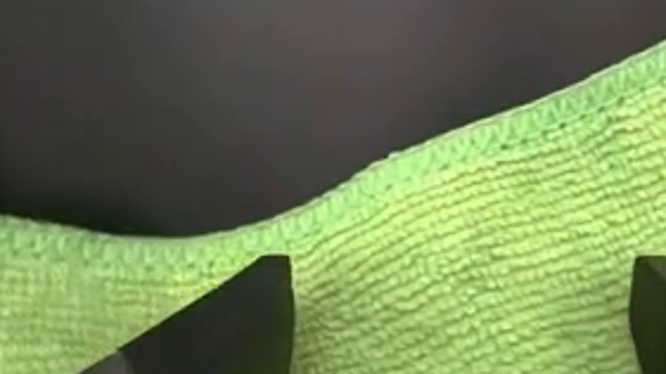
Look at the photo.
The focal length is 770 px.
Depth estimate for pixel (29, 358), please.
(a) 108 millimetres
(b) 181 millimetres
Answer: (a) 108 millimetres
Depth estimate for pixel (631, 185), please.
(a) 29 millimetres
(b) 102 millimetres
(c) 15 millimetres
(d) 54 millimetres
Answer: (b) 102 millimetres
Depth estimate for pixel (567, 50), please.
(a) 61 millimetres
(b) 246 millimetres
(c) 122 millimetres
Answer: (c) 122 millimetres
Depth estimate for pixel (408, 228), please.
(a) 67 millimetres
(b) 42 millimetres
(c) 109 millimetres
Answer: (c) 109 millimetres
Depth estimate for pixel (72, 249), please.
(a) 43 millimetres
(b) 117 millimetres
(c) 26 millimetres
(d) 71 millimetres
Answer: (b) 117 millimetres
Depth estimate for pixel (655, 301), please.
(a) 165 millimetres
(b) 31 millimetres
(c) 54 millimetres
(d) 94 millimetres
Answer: (d) 94 millimetres
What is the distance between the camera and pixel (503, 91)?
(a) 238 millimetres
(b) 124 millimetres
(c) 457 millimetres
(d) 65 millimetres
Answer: (b) 124 millimetres
